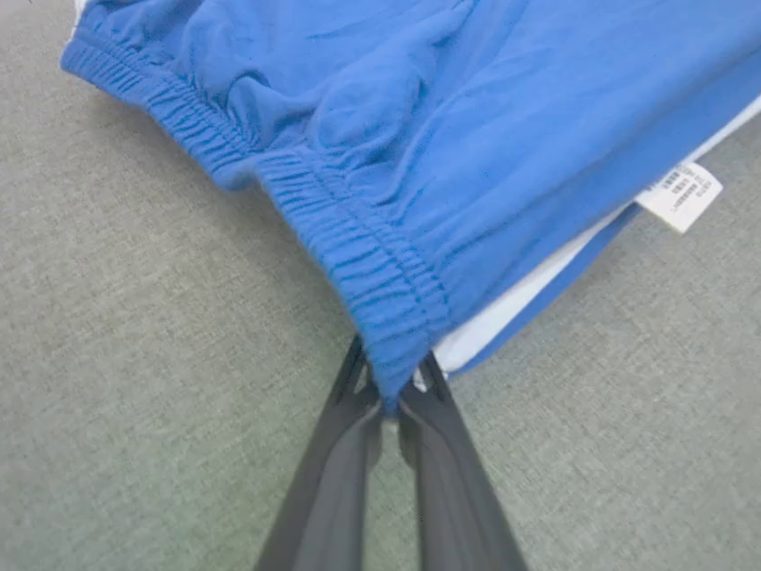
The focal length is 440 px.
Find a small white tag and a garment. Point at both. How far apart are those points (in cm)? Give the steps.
Small white tag: pixel (677, 199), depth: about 12.5 cm
Garment: pixel (447, 128), depth: about 12.9 cm
Gap in the image plane: about 7.1 cm
Depth gap = 12.9 - 12.5 = 0.4 cm
Distance = sqrt(gap in the image plane^2 + depth gap^2) = sqrt(7.1^2 + 0.4^2) = 7.1 cm
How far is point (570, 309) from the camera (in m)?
0.151
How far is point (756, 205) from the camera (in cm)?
17.7
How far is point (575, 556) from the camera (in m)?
0.124
